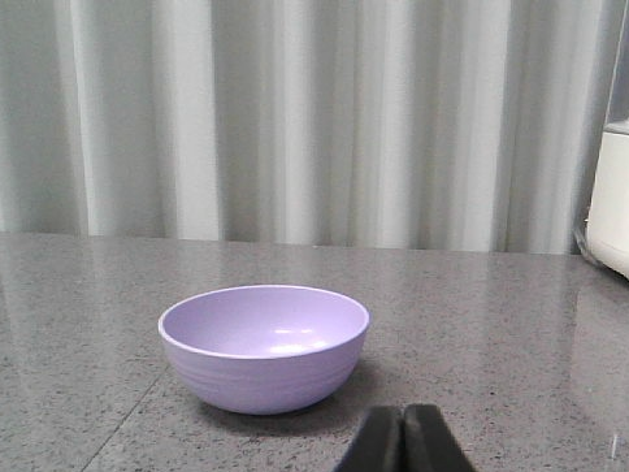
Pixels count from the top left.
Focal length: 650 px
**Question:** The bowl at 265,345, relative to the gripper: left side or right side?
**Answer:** left

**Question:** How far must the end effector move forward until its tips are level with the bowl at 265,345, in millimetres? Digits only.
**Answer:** 331

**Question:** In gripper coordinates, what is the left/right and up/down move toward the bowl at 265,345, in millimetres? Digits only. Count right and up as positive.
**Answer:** -100, -138

